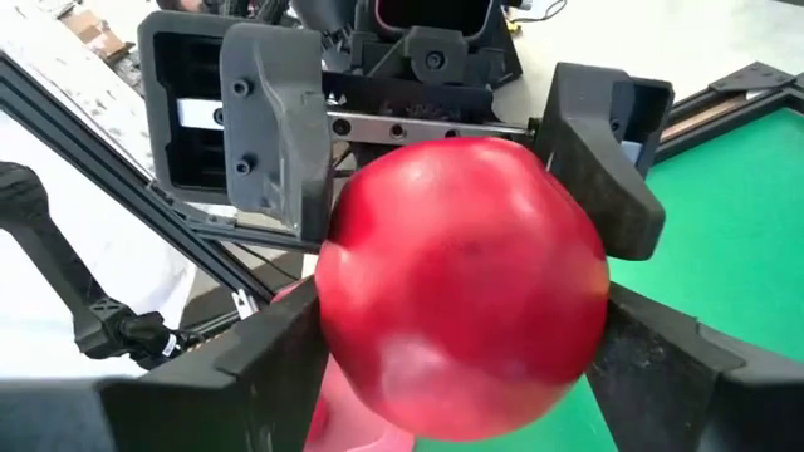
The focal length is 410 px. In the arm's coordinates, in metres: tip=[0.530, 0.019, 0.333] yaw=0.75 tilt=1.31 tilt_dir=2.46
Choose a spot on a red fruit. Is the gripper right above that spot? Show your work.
Red fruit: at (465, 289)
Going straight down, the gripper lands at: (440, 294)
Error right in the picture ≈ 0.014 m
Error up in the picture ≈ -0.022 m
Picture right, in the arm's axes = (cos(yaw), sin(yaw)) = (cos(0.75), sin(0.75)) = (0.732, 0.682)
Picture up, in the arm's axes = (-sin(yaw), cos(yaw)) = (-0.682, 0.732)
Move = error right × picture right + error up × picture up = 0.014 × (0.732, 0.682) + (-0.022) × (-0.682, 0.732) = (0.025, -0.007) m
Goal = tip + move = (0.530, 0.019) + (0.025, -0.007) = (0.555, 0.012) m
Length of the move = √(0.025² + (-0.007)²) = 0.026 m
Lined up (within 0.02 m)? 0.026 ≥ 0.02, so no
